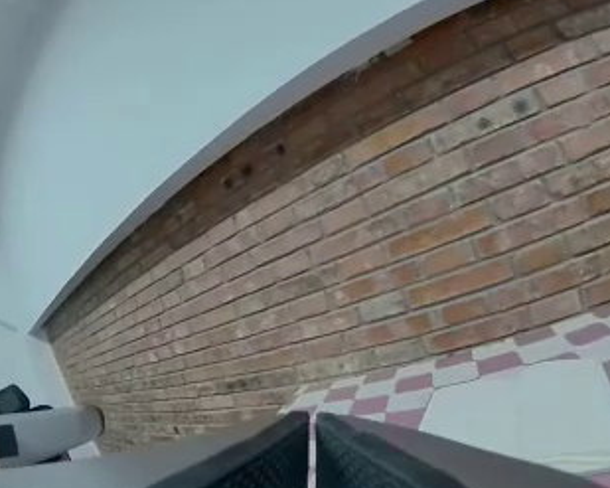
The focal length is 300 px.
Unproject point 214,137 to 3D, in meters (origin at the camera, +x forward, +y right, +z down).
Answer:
(0.679, -0.215, -0.254)

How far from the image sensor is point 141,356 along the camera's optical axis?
3.861 feet

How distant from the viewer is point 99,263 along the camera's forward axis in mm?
1252

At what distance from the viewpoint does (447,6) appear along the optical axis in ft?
1.524

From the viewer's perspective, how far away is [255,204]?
2.639ft

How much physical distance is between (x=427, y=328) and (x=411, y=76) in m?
0.562

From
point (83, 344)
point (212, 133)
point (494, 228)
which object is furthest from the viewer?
point (83, 344)

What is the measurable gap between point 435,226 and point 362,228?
0.534 feet

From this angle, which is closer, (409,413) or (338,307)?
(409,413)

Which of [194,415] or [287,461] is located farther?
[194,415]

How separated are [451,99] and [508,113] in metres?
0.121

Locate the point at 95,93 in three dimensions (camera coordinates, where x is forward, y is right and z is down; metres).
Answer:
(0.925, -0.772, -0.563)

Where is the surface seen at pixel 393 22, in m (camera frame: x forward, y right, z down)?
(0.486, 0.165, -0.421)

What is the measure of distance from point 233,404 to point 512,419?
34.22 inches

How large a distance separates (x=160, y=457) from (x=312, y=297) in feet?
2.278

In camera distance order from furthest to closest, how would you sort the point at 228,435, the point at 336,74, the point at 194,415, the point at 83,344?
the point at 83,344
the point at 194,415
the point at 336,74
the point at 228,435

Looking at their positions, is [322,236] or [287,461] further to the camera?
[322,236]

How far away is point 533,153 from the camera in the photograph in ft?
1.627

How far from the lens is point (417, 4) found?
17.64 inches

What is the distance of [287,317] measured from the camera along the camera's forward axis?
79.6 centimetres

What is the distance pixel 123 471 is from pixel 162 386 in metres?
1.328

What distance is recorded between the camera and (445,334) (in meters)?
0.609

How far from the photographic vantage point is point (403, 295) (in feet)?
2.121
